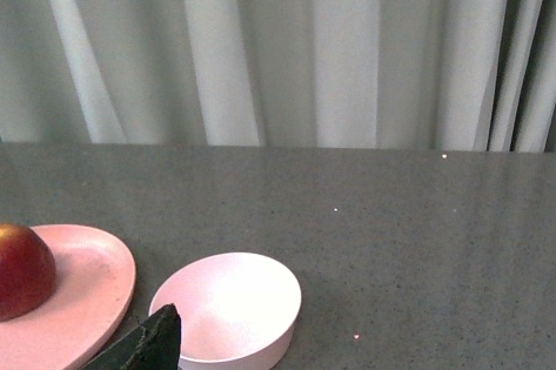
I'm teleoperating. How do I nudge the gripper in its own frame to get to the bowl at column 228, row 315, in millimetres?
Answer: 105 mm left, 221 mm down and 243 mm forward.
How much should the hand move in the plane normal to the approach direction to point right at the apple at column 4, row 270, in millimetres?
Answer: 293 mm left and 172 mm down.
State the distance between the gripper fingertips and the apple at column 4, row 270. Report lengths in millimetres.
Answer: 417 mm.
